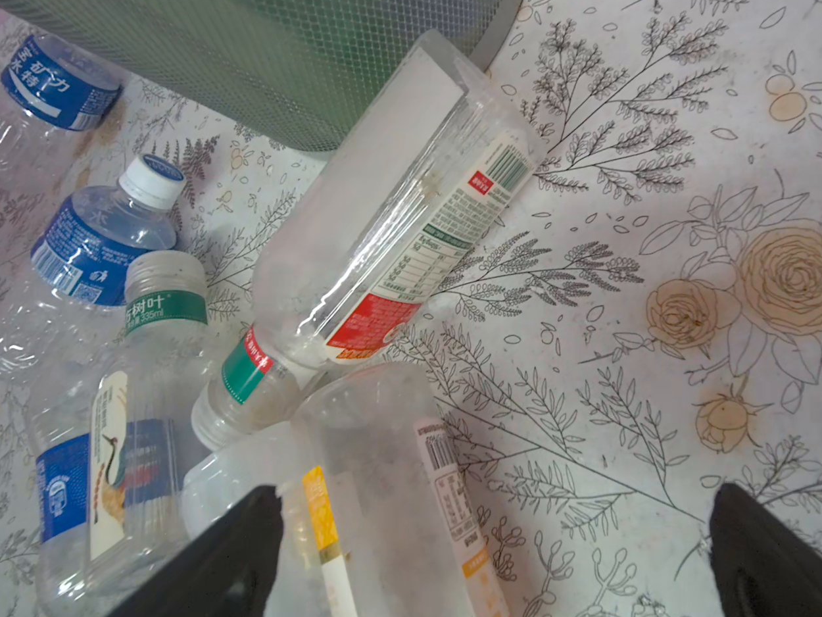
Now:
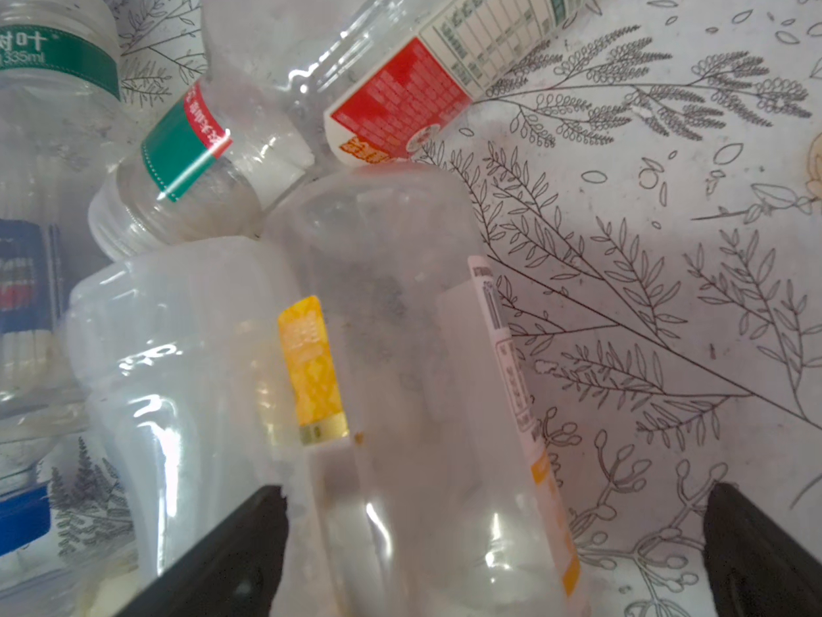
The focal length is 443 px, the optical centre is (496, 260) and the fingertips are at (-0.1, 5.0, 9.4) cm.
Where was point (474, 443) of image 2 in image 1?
[427, 553]
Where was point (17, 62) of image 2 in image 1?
[147, 319]
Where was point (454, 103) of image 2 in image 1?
[409, 310]
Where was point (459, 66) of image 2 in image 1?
[403, 294]
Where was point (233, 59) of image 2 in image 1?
[270, 317]
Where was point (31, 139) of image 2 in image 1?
[157, 369]
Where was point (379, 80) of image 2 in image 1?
[352, 319]
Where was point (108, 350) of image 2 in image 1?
[206, 514]
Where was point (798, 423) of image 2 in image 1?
[669, 510]
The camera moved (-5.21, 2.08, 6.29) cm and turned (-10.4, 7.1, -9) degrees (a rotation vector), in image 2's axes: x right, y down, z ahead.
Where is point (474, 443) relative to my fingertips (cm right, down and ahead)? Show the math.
Match in image 1: (427, 553)
Lens distortion: small
Corrected for the turn = (427, 553) rotated by (10.4, -7.1, 9) degrees = (342, 439)
Shift in x = 342 - 474 = -132 px
Pixels from centre = 342 - 496 = -154 px
Depth = (focal length * move right - pixels from centre * move ahead) / shift = (443 * (-5.21) - (-154) * 6.29) / (-132) = (-2308.03 - (-968.66)) / (-132) = -1339.37 / (-132) = 10.1 cm
Right of the camera: about -0.5 cm
Down from the camera: about 4.0 cm
From the fingertips = (right, down, depth) - fingertips = (-0.5, 4.0, 10.1) - (-0.1, 5.0, 9.4) = (-0.4, -1.0, 0.7) cm
Between the fingers? maybe
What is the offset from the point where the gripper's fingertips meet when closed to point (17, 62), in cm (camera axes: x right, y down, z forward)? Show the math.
Match in image 1: (147, 319)
Lens distortion: small, but non-square pixels can throw off triangulation
Estimated depth: about 15.7 cm
Right of the camera: about -17.1 cm
Down from the camera: about -6.6 cm
From the fingertips = (right, down, depth) - fingertips = (-17.1, -6.6, 15.7) - (-0.1, 5.0, 9.4) = (-17.0, -11.6, 6.3) cm
Between the fingers? no
